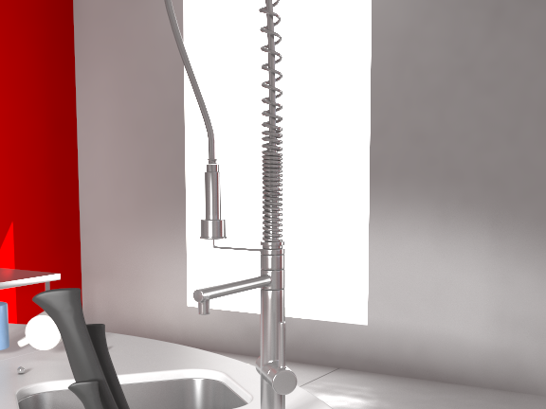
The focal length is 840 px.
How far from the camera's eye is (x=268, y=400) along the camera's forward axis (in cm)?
136

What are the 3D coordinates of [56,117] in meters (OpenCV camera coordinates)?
(-1.56, -0.62, 6.21)

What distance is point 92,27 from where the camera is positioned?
6.26 meters

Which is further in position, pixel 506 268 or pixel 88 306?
pixel 88 306

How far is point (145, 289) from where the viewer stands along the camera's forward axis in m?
6.12

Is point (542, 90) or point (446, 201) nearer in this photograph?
point (542, 90)

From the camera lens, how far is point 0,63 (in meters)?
5.78

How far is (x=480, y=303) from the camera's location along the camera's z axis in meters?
4.81

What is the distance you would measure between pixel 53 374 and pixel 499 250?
3.48 m

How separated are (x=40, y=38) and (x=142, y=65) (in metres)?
0.74

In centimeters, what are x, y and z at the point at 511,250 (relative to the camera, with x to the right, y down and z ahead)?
(135, 26, 471)

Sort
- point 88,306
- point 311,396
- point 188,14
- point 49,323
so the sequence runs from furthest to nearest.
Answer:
point 88,306 > point 188,14 > point 49,323 > point 311,396

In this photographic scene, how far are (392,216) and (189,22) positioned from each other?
6.61 feet

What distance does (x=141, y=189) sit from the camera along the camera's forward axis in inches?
240

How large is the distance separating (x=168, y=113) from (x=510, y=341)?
279 centimetres

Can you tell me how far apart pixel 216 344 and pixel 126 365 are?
160 inches

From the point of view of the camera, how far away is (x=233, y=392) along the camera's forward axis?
5.48 feet

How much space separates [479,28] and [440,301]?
1.58 m

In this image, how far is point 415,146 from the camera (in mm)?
4987

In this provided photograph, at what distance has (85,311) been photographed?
6.44 metres

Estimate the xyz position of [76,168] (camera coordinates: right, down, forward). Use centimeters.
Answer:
(-147, -27, 638)

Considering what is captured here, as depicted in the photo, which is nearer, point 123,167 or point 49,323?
point 49,323

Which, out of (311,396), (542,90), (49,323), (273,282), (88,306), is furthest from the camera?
(88,306)
